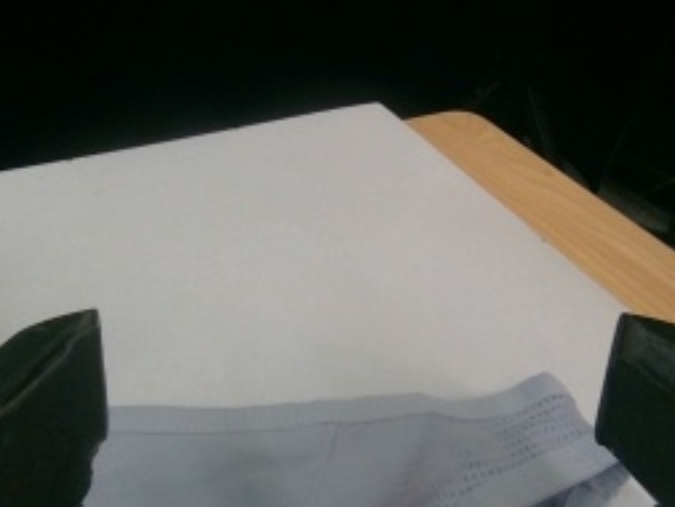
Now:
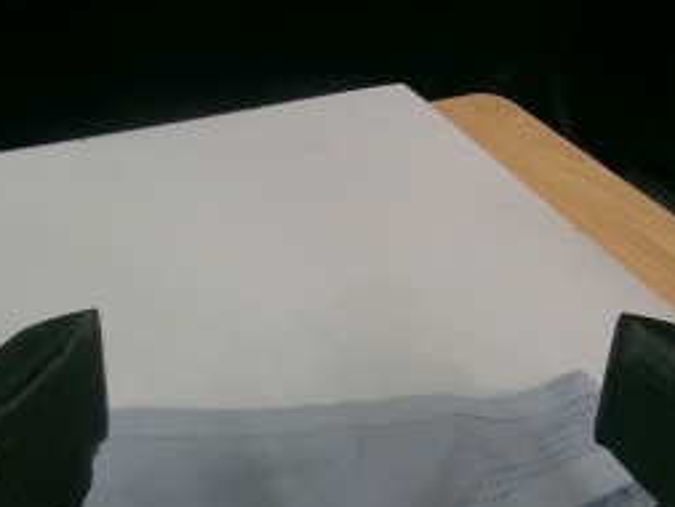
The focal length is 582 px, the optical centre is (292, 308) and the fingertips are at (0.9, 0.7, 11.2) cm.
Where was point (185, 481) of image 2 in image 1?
[169, 472]
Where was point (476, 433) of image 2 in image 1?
[445, 431]
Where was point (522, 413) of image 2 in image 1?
[490, 413]
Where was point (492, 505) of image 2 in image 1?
[458, 498]
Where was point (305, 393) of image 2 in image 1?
[286, 394]
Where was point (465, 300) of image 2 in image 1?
[438, 307]
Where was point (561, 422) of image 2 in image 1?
[527, 422]
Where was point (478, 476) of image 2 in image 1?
[446, 471]
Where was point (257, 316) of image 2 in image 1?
[240, 322]
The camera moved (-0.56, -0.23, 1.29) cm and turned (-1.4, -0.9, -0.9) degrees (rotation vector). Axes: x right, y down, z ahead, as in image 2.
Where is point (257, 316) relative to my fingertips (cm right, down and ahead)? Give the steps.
Match in image 1: (240, 322)
Lens distortion: small
Without the rotation = (240, 322) rotated by (1.4, 0.9, 0.9) degrees = (249, 307)
Shift in y = 307 - 316 = -9 px, too small to triangulate
Depth: about 28.1 cm
Right of the camera = (x - centre x) * depth / focal length = (257 - 292) * 28.1 / 582 = -1.7 cm
Down from the camera = (y - centre y) * depth / focal length = (316 - 308) * 28.1 / 582 = 0.4 cm
Offset = (right, down, depth) - fingertips = (-1.7, 0.4, 28.1) - (0.9, 0.7, 11.2) = (-2.6, -0.3, 16.9) cm
Between the fingers? no
